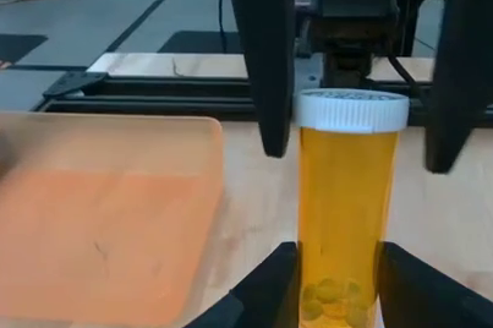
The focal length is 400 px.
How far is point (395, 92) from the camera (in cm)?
49.3
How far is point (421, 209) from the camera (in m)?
0.37
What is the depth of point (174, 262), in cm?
33.1
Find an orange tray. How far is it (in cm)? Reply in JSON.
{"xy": [63, 201], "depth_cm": 38.6}
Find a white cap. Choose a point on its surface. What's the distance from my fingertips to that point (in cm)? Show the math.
Where the fingertips would meet: at (341, 262), depth ≈ 11.0 cm
White cap: at (345, 110), depth ≈ 7.9 cm
Ahead = object depth − fingertip depth = 7.9 − 11.0 = -3.1 cm
Right of the fingertips ≈ -0.2 cm
Down from the fingertips ≈ -3.5 cm
Distance = √(ahead² + right² + down²) = √((-3.1)² + (-0.2)² + (-3.5)²) = 4.7 cm
